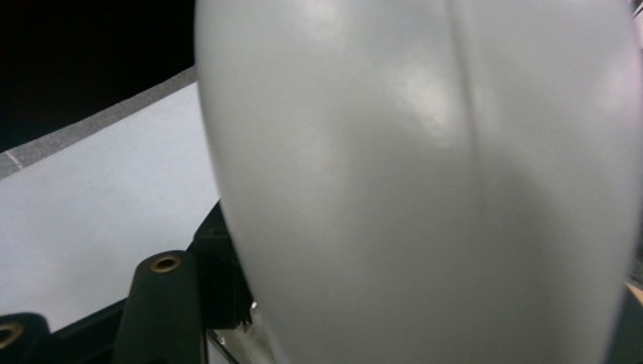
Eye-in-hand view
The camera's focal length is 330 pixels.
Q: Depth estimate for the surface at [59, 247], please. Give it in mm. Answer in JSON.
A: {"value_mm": 283}
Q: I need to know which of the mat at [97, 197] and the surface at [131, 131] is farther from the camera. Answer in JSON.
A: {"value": "surface at [131, 131]"}
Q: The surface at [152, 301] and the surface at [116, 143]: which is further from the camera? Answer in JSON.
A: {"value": "surface at [116, 143]"}
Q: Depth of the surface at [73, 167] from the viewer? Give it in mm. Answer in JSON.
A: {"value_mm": 339}
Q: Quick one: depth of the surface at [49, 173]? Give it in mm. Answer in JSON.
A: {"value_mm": 332}
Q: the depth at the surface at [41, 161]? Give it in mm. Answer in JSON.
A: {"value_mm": 342}
